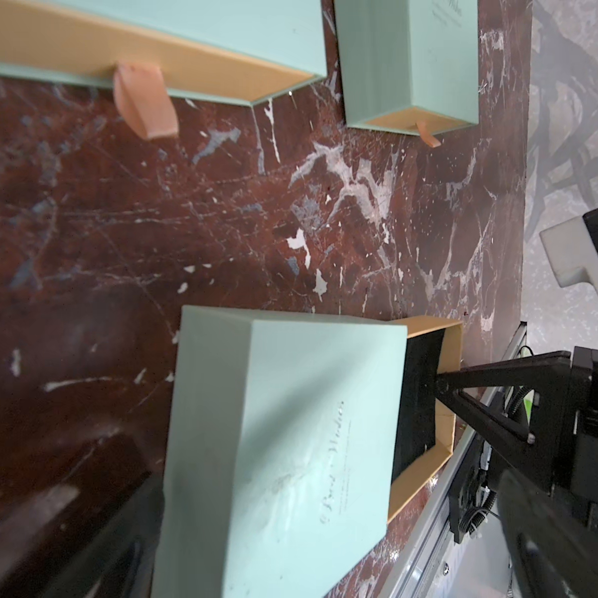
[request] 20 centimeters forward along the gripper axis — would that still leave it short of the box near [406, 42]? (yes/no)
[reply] No
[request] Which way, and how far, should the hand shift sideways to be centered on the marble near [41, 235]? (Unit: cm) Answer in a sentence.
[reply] The lateral move that lines the hand up with the marble near [41, 235] is 6.8 centimeters left.
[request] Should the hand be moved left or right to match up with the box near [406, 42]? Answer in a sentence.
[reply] Aligning the TCP with the box near [406, 42] requires a shift to the right.
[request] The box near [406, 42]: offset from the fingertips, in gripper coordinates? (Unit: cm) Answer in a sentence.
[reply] In the gripper's own frame, the offset from the fingertips to the box near [406, 42] is 3.1 centimeters right, 11.3 centimeters up and 10.3 centimeters forward.
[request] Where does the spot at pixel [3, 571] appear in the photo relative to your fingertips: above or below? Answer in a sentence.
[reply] The spot at pixel [3, 571] appears below the fingertips in the photo.
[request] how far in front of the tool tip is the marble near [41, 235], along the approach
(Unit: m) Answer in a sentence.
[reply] The approach-axis offset between the TCP and the marble near [41, 235] is 0.014 meters.
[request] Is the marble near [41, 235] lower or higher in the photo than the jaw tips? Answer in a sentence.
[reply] In the photo, the marble near [41, 235] appears higher than the jaw tips.
